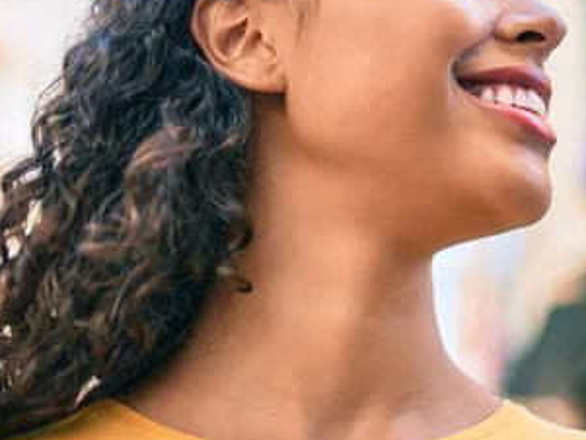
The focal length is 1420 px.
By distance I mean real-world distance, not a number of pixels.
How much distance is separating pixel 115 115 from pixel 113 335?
13.9 inches

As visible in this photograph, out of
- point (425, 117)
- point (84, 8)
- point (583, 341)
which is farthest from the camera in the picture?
point (583, 341)

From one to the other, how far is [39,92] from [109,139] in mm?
259

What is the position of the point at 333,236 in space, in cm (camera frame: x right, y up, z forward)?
(6, -2, 198)

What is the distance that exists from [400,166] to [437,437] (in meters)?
0.37

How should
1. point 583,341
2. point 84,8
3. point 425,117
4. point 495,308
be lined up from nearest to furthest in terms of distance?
point 425,117 < point 84,8 < point 583,341 < point 495,308

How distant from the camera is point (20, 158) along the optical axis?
7.02 ft

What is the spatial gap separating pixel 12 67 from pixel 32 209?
31510 millimetres

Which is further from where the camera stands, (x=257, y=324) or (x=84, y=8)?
(x=84, y=8)

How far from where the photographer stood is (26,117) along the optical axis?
240 cm

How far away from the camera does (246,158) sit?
2066 millimetres

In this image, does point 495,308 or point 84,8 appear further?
point 495,308

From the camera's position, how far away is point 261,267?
2023mm

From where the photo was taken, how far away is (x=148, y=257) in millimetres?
1916

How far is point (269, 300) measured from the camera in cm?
200

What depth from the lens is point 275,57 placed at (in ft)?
6.80

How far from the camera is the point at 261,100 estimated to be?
82.5 inches

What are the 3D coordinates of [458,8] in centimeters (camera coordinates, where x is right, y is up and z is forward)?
(23, 29, 191)

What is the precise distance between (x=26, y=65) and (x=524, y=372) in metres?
15.3

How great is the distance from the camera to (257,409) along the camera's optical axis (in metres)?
1.91

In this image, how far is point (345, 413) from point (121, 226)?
39 centimetres

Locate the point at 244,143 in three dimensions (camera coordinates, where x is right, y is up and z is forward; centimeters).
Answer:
(-7, 11, 205)

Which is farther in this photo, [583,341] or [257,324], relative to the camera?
[583,341]
